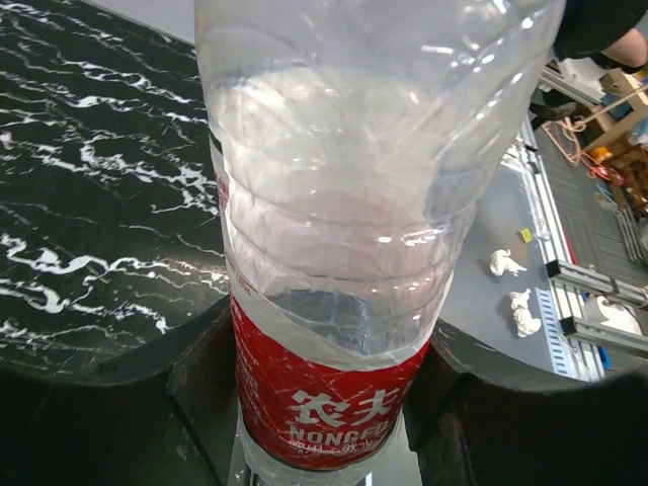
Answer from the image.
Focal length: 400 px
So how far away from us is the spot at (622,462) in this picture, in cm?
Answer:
3.9 cm.
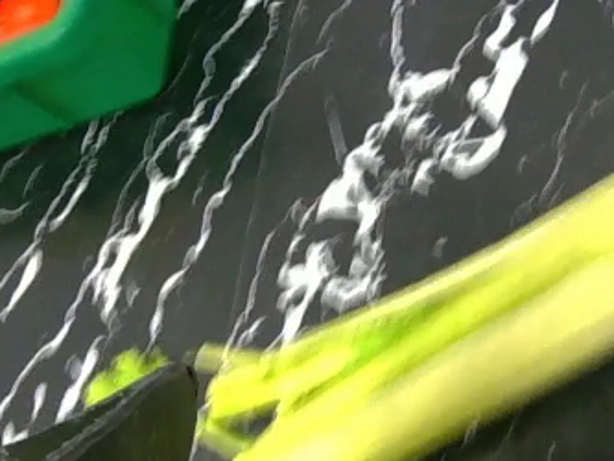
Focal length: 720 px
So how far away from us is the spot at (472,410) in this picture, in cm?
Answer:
18.6 cm.
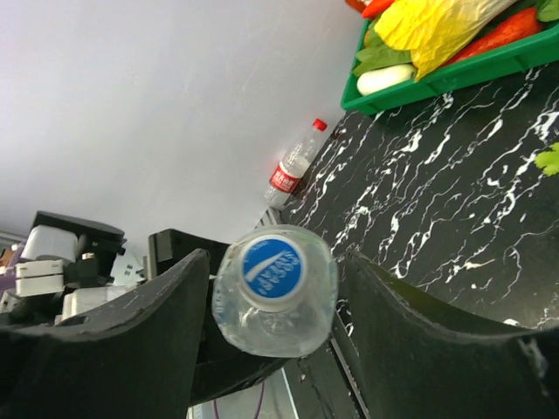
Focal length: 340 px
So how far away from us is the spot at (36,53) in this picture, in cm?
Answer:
60.6 cm.
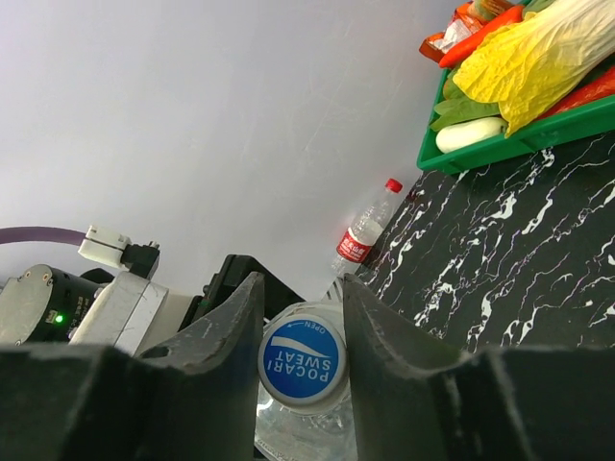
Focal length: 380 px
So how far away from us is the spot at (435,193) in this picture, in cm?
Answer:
66.8 cm.
